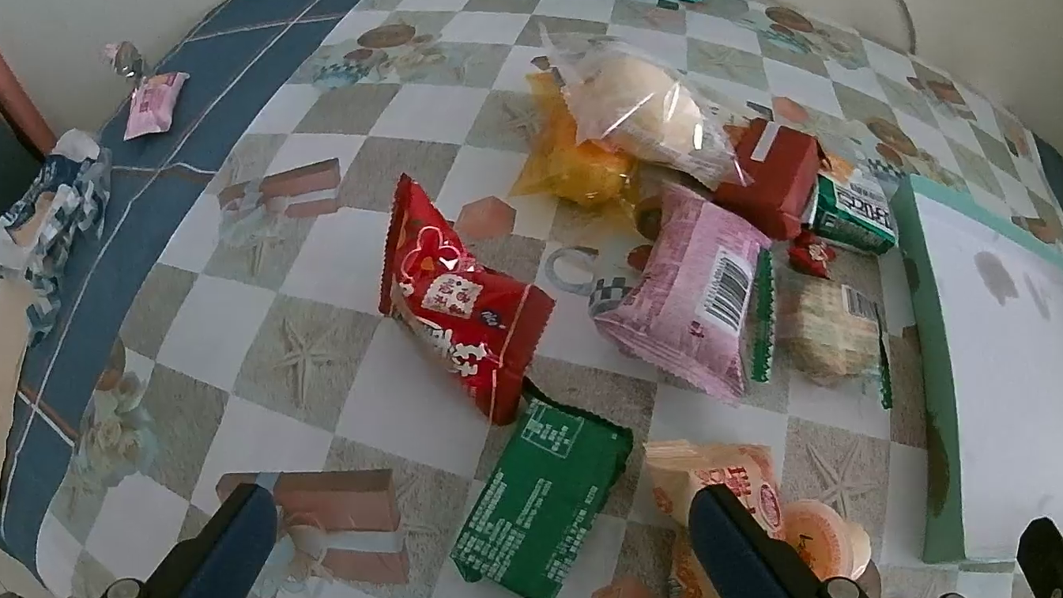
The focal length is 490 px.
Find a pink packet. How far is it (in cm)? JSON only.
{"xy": [697, 288], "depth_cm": 17.4}
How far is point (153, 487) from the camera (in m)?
0.21
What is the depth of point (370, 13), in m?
0.37
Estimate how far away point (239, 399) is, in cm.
22.1
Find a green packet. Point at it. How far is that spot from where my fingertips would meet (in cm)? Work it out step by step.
Where the fingertips would meet: pixel (480, 475), depth ≈ 13.1 cm
Green packet: pixel (547, 509), depth ≈ 16.2 cm
Ahead = object depth − fingertip depth = 16.2 − 13.1 = 3.1 cm
Right of the fingertips ≈ 2.3 cm
Down from the fingertips ≈ 2.1 cm
Distance = √(ahead² + right² + down²) = √(3.1² + 2.3² + 2.1²) = 4.4 cm
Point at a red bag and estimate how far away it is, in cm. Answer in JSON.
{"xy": [460, 312], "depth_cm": 16.4}
